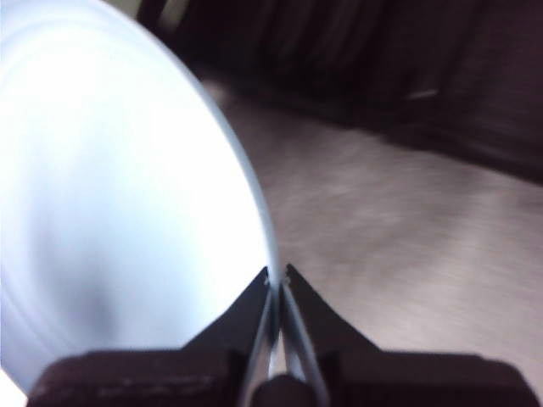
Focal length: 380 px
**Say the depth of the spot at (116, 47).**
15.1 centimetres.

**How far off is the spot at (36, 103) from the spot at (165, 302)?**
Close to 10.9 centimetres.

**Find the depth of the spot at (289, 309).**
The spot at (289, 309) sits about 10.1 centimetres away.

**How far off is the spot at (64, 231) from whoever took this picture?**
Maybe 19.1 centimetres.

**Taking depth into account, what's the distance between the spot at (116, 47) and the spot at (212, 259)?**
Best guess: 9.2 centimetres.

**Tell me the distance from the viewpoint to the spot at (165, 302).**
Close to 17.2 centimetres.

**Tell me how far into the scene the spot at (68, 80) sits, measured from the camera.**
Estimated at 16.7 centimetres.

